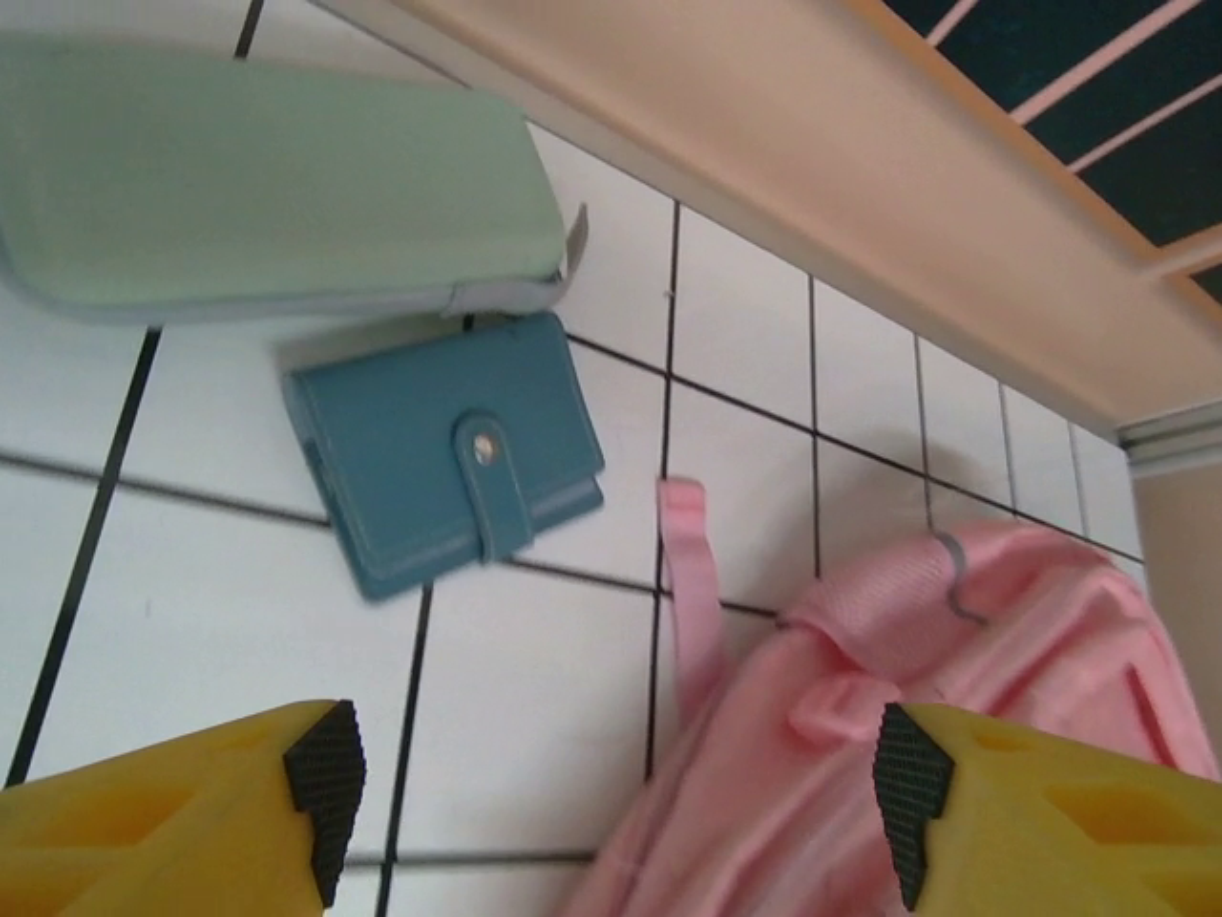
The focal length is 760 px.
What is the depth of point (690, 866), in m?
0.241
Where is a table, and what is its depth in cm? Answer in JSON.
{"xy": [533, 707], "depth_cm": 27.2}
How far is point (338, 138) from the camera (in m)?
0.233
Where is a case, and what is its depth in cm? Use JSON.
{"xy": [270, 180], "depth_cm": 21.8}
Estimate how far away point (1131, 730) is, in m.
0.355
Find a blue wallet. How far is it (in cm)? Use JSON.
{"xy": [445, 478], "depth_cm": 25.6}
